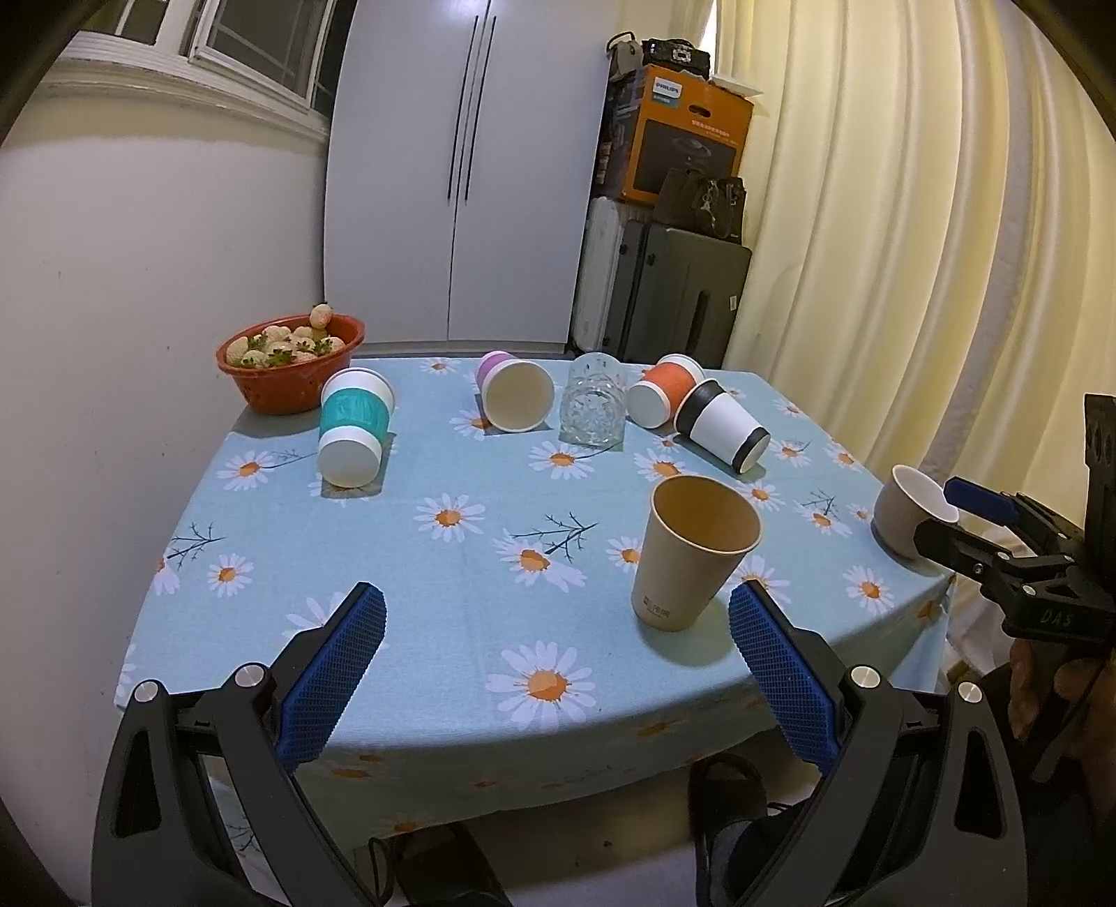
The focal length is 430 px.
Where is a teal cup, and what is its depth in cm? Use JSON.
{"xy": [351, 432], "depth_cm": 31.3}
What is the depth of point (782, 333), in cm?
116.7
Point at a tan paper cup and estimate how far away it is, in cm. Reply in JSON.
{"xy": [690, 550], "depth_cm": 21.7}
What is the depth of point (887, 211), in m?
0.721
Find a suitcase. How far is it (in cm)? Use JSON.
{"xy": [683, 292], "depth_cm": 123.9}
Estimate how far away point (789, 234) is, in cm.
105.3
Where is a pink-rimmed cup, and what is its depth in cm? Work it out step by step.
Pixel: (515, 397)
Endpoints: (499, 429), (525, 360)
Size in the image = √((525 − 499)² + (429 − 360)²) = 74 px
Actual size ≈ 7.5 cm
Distance = focal length × actual size ÷ size in the image = 430 × 7.5 ÷ 74 = 43.6 cm
